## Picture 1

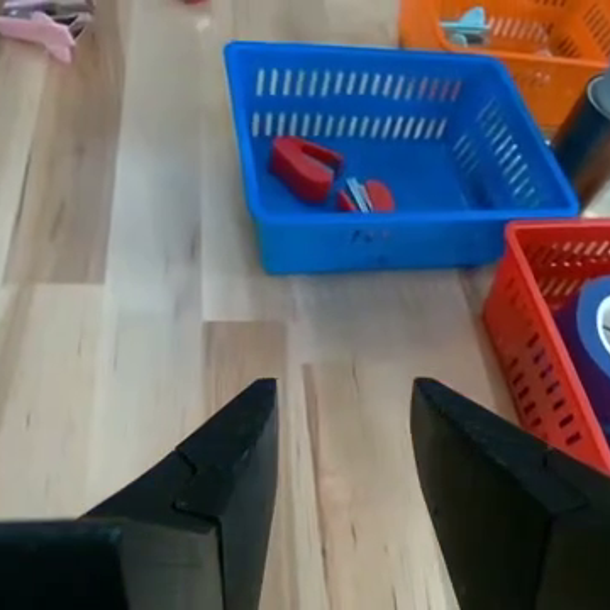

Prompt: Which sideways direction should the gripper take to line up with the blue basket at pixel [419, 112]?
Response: Right

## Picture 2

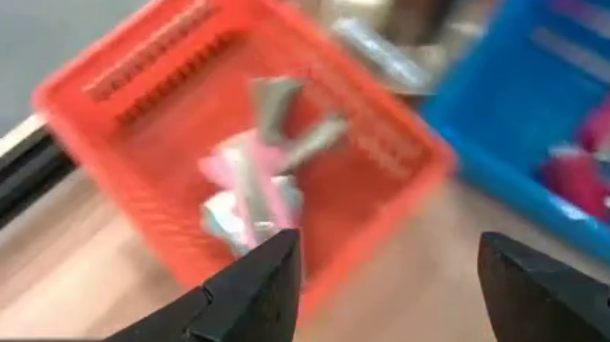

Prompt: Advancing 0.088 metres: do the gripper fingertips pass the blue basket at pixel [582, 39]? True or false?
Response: False

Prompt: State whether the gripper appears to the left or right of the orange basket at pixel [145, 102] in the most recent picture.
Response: Right

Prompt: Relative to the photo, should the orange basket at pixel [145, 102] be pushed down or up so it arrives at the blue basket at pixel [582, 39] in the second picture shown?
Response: Up

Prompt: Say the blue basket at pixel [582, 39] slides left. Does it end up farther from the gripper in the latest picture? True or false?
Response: False

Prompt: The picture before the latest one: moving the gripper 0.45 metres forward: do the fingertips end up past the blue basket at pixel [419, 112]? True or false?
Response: True

